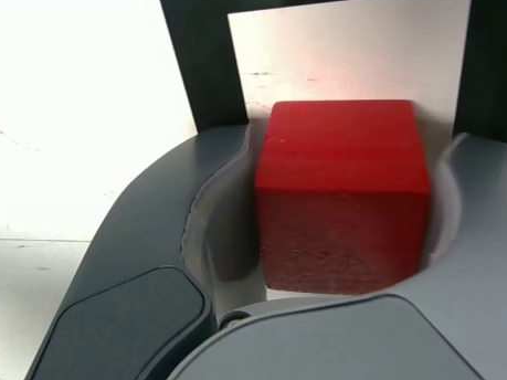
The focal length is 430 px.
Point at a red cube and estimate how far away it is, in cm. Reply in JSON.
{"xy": [344, 190], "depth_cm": 10.2}
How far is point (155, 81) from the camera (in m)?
0.134
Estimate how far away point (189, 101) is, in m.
0.137
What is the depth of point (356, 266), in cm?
11.5
